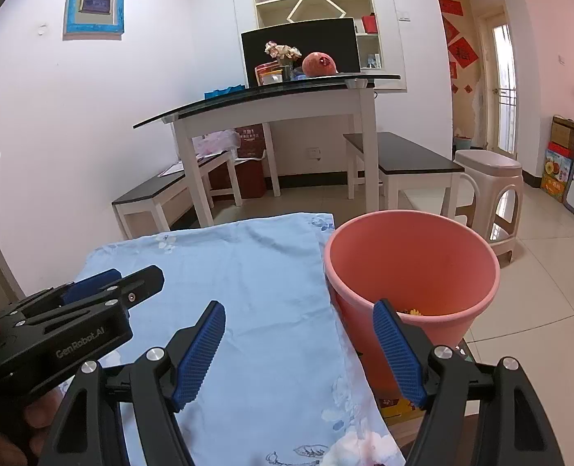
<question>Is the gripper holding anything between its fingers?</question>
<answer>No, the gripper's fingers are open with nothing held between them.</answer>
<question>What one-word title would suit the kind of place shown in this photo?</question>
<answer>Home</answer>
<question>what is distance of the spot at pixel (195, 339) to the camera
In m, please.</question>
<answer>0.084 m from the camera.</answer>
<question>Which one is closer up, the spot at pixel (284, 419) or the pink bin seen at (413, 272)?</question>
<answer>The closer one is the spot at pixel (284, 419).</answer>
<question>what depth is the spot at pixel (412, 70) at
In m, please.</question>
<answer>Somewhere near 1.397 m.</answer>
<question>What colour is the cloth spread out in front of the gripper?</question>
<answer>Light blue</answer>
